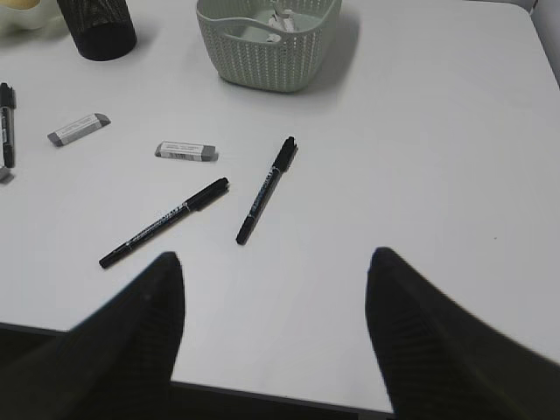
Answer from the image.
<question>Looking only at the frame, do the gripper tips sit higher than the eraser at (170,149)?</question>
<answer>No.</answer>
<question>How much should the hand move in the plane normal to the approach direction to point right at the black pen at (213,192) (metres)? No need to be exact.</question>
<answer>0.06 metres left; 0.10 metres down.</answer>
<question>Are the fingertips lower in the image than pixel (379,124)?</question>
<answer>Yes.</answer>
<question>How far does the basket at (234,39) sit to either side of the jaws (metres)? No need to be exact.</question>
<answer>0.04 metres left.</answer>
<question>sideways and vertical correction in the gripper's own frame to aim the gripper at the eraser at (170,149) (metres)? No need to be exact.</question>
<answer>0.11 metres left; 0.07 metres down.</answer>
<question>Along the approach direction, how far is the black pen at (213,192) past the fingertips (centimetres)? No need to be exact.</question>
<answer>About 28 centimetres.</answer>
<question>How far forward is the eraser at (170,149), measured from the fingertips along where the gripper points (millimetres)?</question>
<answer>About 332 millimetres.</answer>
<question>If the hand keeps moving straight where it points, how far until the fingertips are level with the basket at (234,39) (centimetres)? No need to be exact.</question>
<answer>About 39 centimetres.</answer>
